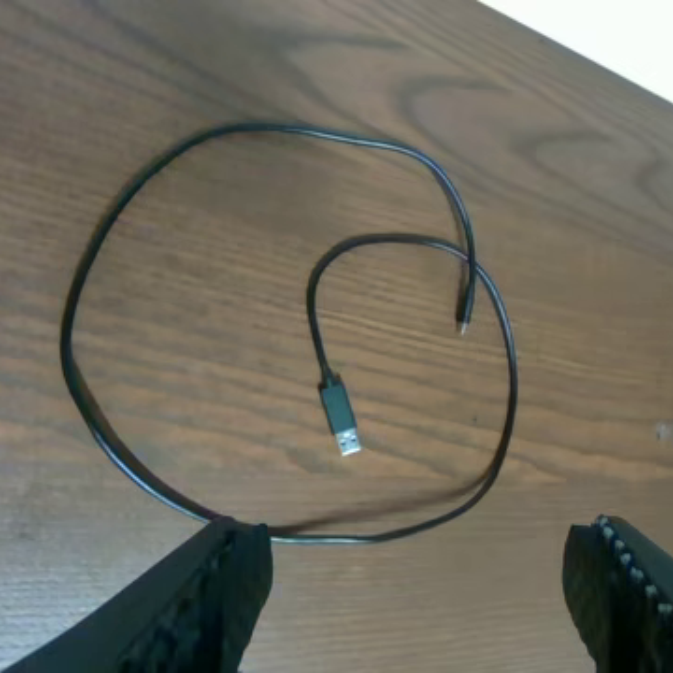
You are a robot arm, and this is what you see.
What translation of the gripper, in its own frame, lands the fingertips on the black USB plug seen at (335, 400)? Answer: Left by 0.049 m / down by 0.116 m / forward by 0.229 m
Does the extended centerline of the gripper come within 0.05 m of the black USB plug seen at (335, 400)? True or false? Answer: False
